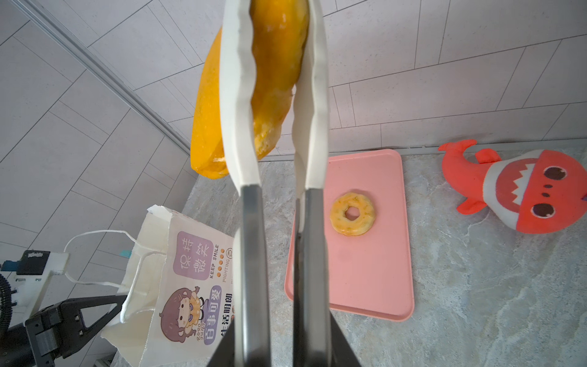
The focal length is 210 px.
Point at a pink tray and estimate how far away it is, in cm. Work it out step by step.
Location: (370, 260)
Edge pixels: (361, 153), (373, 316)
Apparent size = sqrt((373 - 361)**2 + (316 - 153)**2) = 163 px
Real size ~ 37.7 cm
Depth = focal length * real size / apparent size = 210 * 37.7 / 163 = 48.6 cm
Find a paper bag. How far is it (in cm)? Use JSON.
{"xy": [170, 326], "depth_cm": 30.6}
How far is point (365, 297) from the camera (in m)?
0.426
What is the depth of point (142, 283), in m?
0.382
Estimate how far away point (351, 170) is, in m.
0.569
